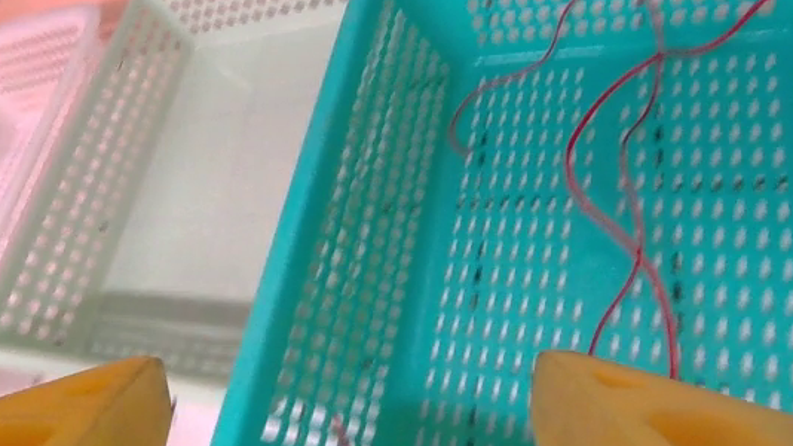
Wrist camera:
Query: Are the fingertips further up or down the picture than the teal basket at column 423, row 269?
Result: down
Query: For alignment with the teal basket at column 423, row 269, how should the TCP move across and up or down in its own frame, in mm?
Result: 49 millimetres to the right, then 136 millimetres down
